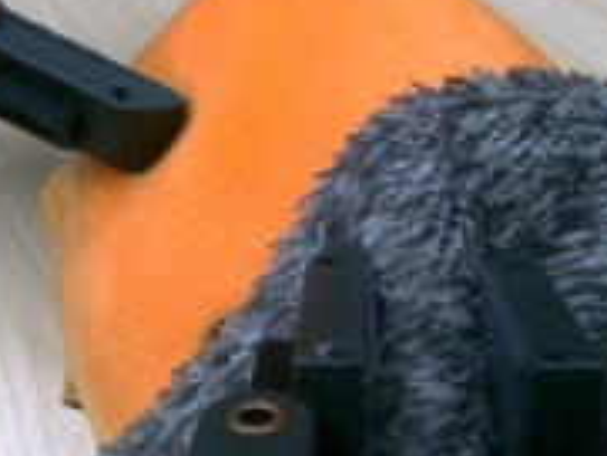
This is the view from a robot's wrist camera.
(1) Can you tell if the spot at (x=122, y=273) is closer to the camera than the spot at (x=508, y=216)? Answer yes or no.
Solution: no
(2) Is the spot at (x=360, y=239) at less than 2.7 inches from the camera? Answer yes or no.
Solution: no
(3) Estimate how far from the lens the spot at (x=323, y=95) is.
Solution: 5.3 inches
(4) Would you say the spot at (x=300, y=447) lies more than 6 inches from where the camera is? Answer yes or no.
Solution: no
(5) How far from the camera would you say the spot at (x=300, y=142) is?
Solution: 5.1 inches
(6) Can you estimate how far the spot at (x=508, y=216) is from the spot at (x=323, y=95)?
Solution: 2.0 inches
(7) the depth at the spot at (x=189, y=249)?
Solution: 5.0 inches
